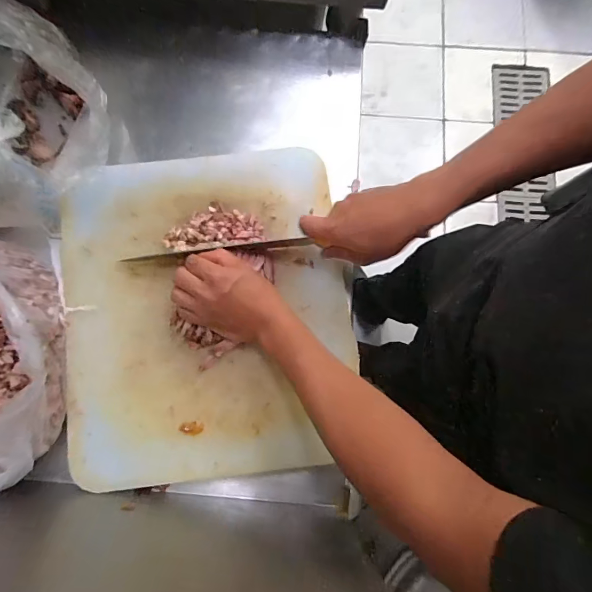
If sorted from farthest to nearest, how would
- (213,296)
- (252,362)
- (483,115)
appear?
(483,115), (252,362), (213,296)

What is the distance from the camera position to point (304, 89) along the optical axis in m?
0.566

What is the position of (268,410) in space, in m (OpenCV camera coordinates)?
(-0.033, 0.132, 0.454)

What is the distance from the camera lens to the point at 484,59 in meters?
1.469

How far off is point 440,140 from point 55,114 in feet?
4.277

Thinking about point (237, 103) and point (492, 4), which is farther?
point (492, 4)

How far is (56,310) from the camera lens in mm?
459

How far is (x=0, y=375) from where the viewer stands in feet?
1.317

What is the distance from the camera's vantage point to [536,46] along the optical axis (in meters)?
1.576

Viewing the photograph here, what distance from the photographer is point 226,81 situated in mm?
543

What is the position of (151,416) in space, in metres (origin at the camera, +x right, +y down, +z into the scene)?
(-0.169, 0.139, 0.444)

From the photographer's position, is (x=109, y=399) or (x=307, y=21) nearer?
(x=109, y=399)

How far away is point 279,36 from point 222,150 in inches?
7.19

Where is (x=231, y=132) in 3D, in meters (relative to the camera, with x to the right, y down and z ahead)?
(-0.095, -0.241, 0.565)

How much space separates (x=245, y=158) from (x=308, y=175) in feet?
0.280

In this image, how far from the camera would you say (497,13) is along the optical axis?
1.529 m

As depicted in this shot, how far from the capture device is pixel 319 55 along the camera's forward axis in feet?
1.853

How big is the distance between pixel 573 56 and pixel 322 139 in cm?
139.2

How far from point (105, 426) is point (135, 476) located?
66mm

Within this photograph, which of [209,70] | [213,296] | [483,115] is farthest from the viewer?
[483,115]

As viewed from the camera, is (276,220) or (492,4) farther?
(492,4)

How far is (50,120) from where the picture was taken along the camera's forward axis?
0.524m

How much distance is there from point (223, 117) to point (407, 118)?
1.077m
